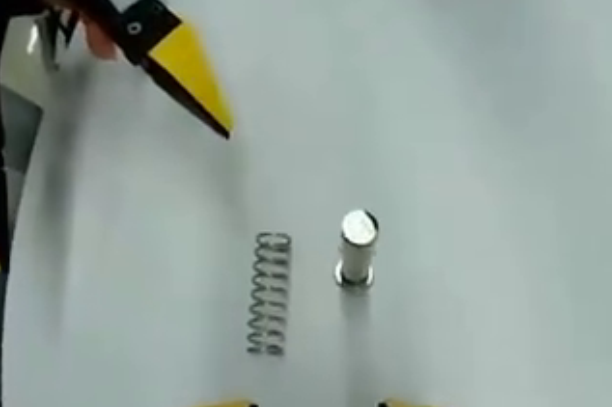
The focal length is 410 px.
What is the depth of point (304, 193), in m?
0.19
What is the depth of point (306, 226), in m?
0.19
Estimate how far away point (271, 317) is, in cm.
17.1
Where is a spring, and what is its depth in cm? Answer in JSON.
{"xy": [273, 245], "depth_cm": 18.2}
